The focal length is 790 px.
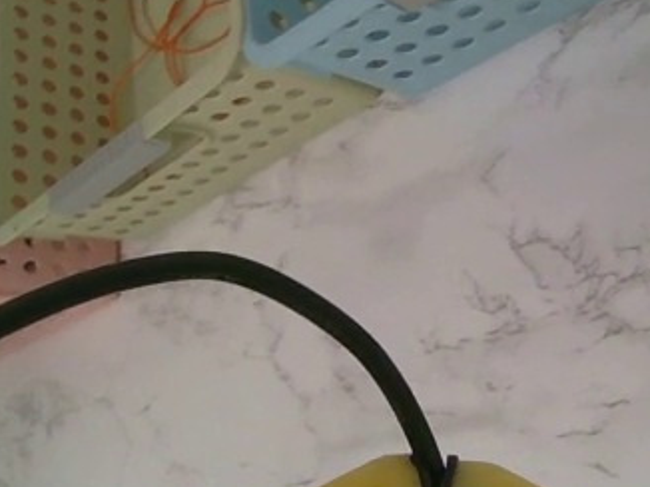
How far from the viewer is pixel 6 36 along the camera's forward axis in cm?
45.7

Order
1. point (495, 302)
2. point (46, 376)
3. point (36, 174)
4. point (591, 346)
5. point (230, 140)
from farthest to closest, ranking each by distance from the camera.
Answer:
1. point (46, 376)
2. point (36, 174)
3. point (230, 140)
4. point (495, 302)
5. point (591, 346)

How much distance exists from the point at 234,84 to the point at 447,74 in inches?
3.29

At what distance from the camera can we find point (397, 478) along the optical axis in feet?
0.279

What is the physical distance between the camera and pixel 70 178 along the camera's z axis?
0.358 meters

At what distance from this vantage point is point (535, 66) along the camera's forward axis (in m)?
0.286

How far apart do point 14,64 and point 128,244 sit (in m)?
0.117

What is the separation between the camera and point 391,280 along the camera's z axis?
0.325 m

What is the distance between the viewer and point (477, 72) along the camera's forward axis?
12.05 inches

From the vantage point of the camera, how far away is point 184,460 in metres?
0.409

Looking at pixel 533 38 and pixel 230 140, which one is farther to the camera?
pixel 230 140

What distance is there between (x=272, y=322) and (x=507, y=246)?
133 mm

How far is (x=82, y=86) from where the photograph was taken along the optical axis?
1.560 ft

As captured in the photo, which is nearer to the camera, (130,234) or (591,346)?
(591,346)

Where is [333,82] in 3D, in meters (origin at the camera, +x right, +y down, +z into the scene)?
(0.004, -0.065, 0.318)

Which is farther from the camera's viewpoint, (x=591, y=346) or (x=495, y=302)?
(x=495, y=302)

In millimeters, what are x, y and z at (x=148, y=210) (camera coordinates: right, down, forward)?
(-88, -17, 414)

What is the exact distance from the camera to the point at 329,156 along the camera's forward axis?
1.188 ft

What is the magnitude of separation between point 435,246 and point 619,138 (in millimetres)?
85

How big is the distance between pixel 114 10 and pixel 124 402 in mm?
240

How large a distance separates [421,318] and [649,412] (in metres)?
0.099

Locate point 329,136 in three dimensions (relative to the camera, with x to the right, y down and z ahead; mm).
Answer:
(3, -49, 364)

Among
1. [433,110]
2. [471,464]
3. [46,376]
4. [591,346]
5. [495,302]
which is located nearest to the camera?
[471,464]
